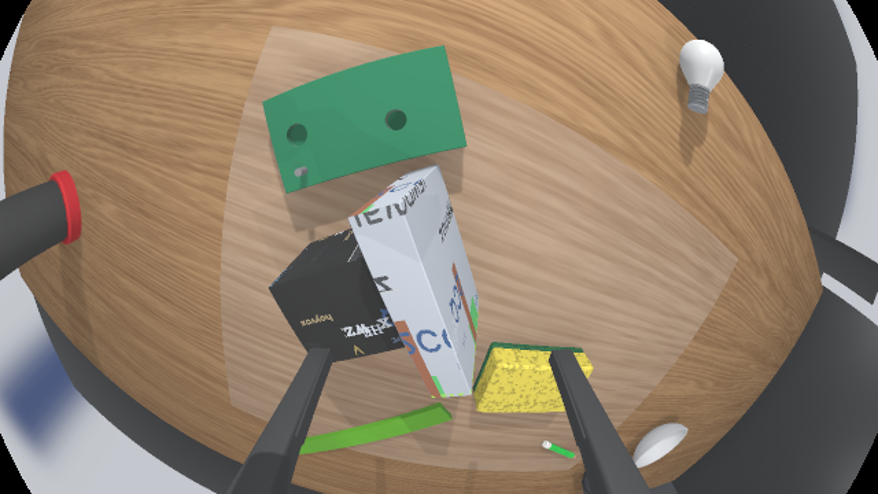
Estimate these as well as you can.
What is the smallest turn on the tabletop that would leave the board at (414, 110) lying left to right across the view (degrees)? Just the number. 12
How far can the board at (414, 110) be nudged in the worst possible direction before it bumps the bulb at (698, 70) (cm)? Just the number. 16.7
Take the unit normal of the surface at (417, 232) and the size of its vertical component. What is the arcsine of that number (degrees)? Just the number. 13
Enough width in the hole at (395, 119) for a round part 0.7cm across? Yes
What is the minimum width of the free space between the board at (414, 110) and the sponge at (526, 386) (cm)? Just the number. 14.3
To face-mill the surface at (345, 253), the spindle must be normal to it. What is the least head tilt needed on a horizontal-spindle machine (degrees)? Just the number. 0
